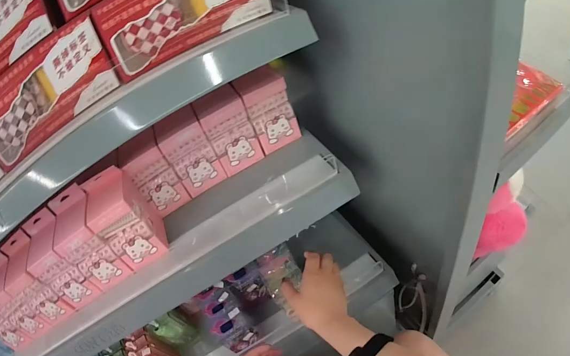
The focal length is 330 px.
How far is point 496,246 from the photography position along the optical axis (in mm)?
447

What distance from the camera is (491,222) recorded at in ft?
1.438

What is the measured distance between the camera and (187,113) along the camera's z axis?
525 mm

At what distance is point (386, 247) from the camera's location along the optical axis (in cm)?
74.0

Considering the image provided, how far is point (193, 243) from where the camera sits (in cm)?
48.0

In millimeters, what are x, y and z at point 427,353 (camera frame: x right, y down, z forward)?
(189, 248, 384)

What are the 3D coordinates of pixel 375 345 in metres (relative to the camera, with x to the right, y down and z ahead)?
(0.112, 0.223, 0.388)

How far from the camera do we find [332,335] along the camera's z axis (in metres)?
0.421

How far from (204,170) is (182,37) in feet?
0.819

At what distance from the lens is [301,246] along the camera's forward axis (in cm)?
78.0

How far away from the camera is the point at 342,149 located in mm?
658

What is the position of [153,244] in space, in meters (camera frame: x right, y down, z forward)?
(-0.203, 0.098, 0.472)

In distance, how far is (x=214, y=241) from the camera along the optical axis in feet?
1.568

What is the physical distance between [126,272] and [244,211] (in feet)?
0.716
